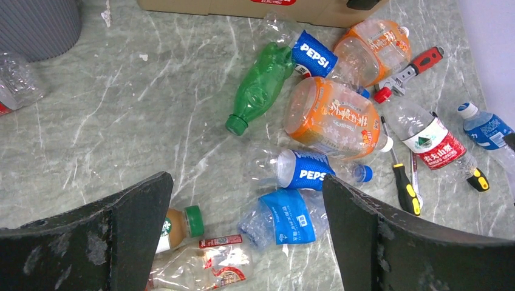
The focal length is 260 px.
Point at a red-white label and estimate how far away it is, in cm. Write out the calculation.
Location: (438, 148)
Edges: (421, 131), (450, 162)
Span in the image = sqrt((450 - 421)^2 + (162 - 131)^2) = 42 px
Real span ≈ 7.8 cm
Depth = focal length * real span / span in the image = 260 * 7.8 / 42 = 48.3 cm
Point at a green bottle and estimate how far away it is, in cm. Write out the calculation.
Location: (271, 71)
Edges: (244, 79), (275, 99)
Span in the image = sqrt((275 - 244)^2 + (99 - 79)^2) = 37 px
Real span ≈ 5.7 cm
Depth = focal length * real span / span in the image = 260 * 5.7 / 37 = 40.1 cm
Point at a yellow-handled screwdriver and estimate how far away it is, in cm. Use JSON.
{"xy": [408, 200], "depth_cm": 47.7}
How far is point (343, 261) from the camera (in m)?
0.114
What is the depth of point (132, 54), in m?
0.387
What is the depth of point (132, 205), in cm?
10.3
